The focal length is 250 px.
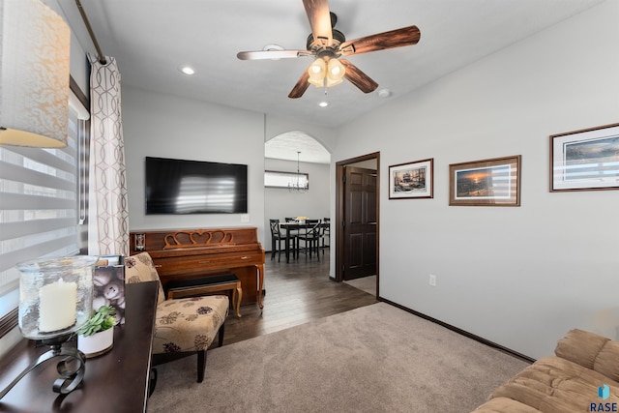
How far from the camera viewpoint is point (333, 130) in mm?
4449

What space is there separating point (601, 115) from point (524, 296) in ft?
4.81

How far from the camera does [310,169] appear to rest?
792 cm

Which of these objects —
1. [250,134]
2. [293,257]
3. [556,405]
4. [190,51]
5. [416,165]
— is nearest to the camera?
[556,405]

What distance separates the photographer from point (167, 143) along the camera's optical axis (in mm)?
3137

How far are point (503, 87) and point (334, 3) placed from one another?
1.70 metres

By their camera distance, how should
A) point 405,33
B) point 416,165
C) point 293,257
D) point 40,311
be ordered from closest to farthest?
point 40,311 < point 405,33 < point 416,165 < point 293,257

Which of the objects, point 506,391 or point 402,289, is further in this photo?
point 402,289

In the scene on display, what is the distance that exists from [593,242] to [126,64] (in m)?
4.23

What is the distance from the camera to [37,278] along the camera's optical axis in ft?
2.38

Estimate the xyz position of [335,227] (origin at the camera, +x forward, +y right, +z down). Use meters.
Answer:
(4.42, 0.45, 0.37)

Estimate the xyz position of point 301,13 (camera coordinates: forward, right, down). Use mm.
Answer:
(1787, -58, -1374)

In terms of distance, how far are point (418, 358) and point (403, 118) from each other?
8.65 ft

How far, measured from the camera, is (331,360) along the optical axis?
2.14m

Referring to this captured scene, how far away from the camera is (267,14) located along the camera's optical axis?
1.81m

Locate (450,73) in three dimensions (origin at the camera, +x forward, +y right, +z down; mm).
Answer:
(2666, 1491, -1404)

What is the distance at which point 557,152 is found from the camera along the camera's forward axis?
1.95 metres

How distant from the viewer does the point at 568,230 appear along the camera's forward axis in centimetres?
191

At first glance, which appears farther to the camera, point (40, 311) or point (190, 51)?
point (190, 51)

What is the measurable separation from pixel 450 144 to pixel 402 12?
1417 mm

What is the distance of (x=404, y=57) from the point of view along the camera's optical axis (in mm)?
2361

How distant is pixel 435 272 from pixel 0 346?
3156mm

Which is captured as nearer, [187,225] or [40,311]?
[40,311]
